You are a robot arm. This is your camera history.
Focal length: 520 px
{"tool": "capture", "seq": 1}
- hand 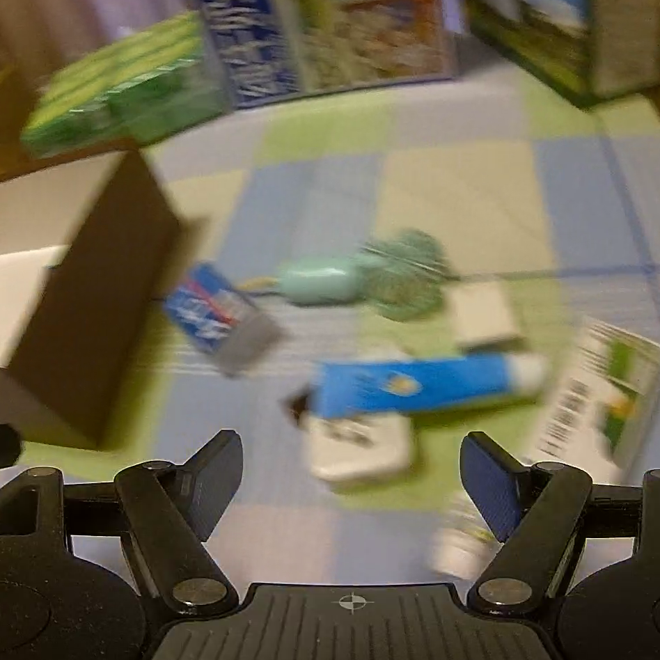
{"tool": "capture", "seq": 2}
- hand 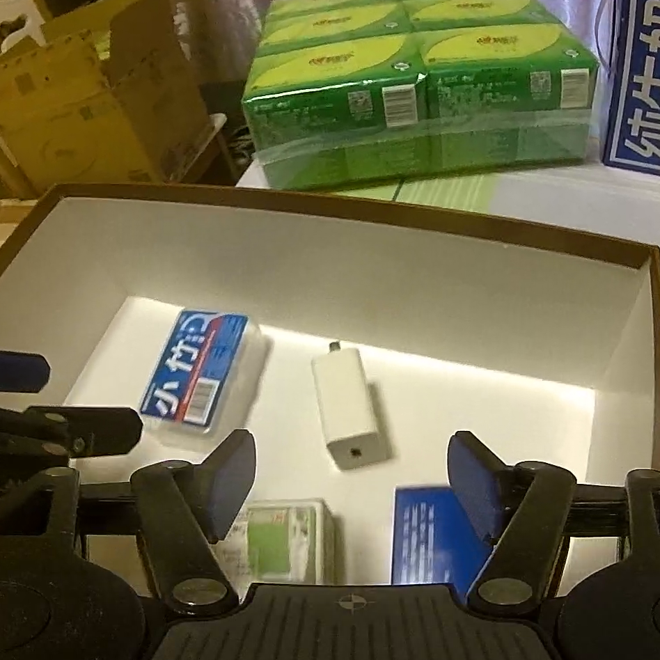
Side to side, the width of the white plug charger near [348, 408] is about 3 cm.
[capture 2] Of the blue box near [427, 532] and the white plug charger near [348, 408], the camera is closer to the blue box.
